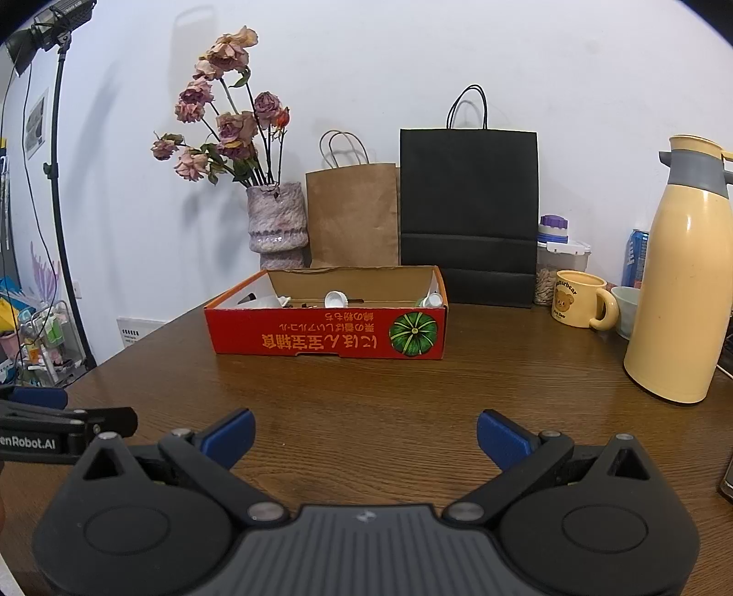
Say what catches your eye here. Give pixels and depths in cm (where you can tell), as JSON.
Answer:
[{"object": "cream thermos", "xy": [678, 284]}, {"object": "yellow bear mug", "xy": [580, 300], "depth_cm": 48.0}]

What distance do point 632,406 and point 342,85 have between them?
802 mm

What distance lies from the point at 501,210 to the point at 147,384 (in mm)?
628

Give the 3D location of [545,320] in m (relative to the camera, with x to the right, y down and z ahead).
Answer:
(0.308, -0.020, 0.533)

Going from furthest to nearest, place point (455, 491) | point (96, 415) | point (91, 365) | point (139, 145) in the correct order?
1. point (139, 145)
2. point (91, 365)
3. point (455, 491)
4. point (96, 415)

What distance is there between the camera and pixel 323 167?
71.4cm

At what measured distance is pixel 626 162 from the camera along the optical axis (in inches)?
20.05

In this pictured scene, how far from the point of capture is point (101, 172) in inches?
35.45

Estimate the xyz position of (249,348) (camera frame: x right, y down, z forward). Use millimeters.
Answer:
(-165, 23, 456)

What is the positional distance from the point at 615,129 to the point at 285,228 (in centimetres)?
76.4

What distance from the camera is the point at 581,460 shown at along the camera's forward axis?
75mm

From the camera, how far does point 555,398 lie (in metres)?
0.33

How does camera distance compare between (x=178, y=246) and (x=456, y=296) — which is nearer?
(x=456, y=296)

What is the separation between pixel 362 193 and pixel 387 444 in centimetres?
53.1

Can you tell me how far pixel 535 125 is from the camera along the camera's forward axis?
0.55 metres

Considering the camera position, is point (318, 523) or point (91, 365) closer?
point (318, 523)

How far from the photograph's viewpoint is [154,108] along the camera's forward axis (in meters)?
0.75

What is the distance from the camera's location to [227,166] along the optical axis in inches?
26.60
